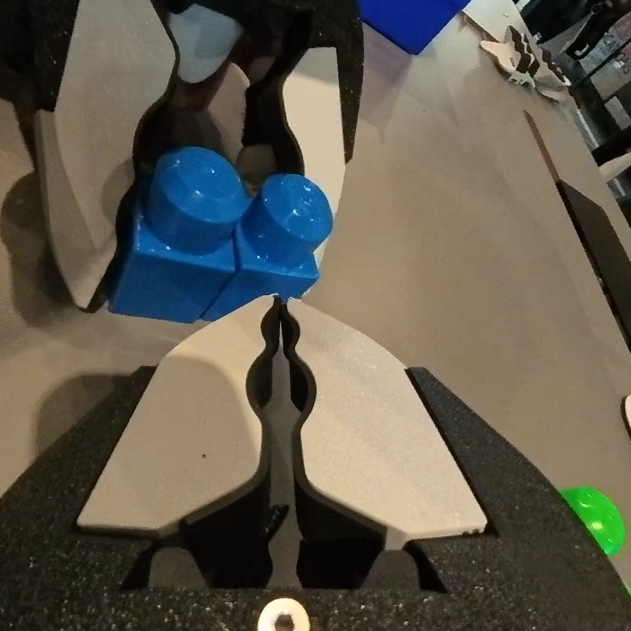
How far from the camera would you say the blue blocks at pixel (x=216, y=256) is in centimeters? Digits only.
13.2

Depth estimate for point (x=581, y=14), please. (Unit: centimeters) Digits only.
289.5

checking depth order, point (x=159, y=79) or point (x=404, y=48) nearer the camera?
point (x=159, y=79)

